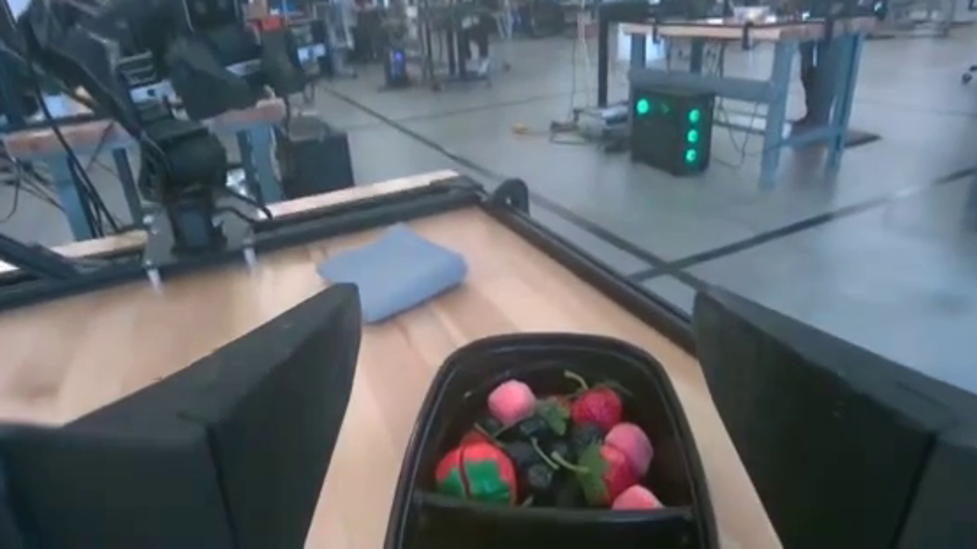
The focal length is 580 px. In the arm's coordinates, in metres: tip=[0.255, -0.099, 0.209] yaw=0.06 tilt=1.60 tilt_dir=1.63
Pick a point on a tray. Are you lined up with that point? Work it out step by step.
Tray: pixel (544, 426)
Going straight down, the gripper lands: below the image
Offset right in the image ≈ 0.022 m
Offset up in the image ≈ 0.210 m
Image right, in the arm's axes = (cos(yaw), sin(yaw)) = (cos(0.06), sin(0.06)) = (0.998, 0.060)
Image up, in the arm's axes = (-sin(yaw), cos(yaw)) = (-0.060, 0.998)
Move = offset right × image right + offset up × image up = 0.022 × (0.998, 0.060) + 0.210 × (-0.060, 0.998) = (0.009, 0.211) m
Target = tip + move = (0.255, -0.099) + (0.009, 0.211) = (0.264, 0.112) m
Length of the move = √(0.009² + 0.211²) = 0.211 m
Lined up (within 0.02 m)? 0.211 ≥ 0.02, so no
